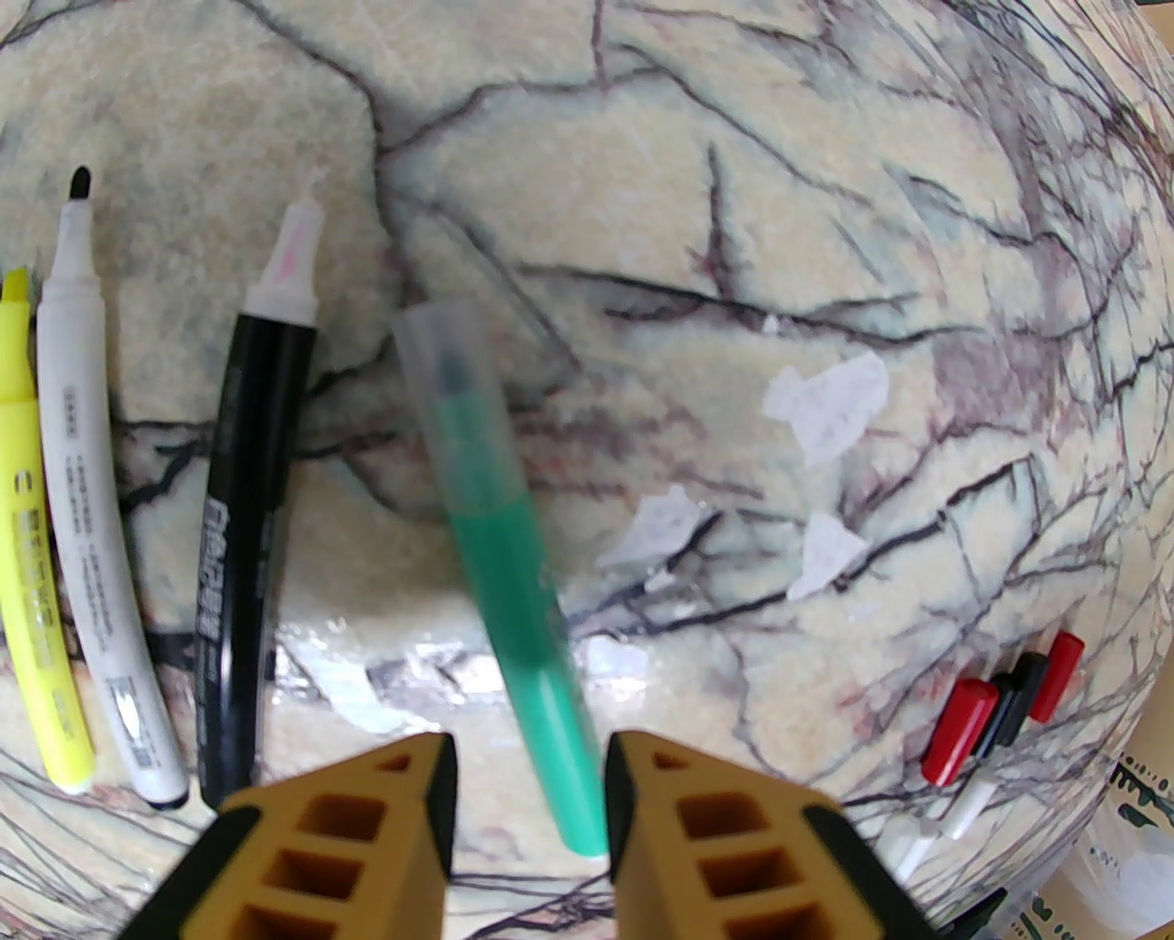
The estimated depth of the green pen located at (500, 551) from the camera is 10 centimetres.
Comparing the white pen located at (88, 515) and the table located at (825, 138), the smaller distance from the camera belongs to the white pen.
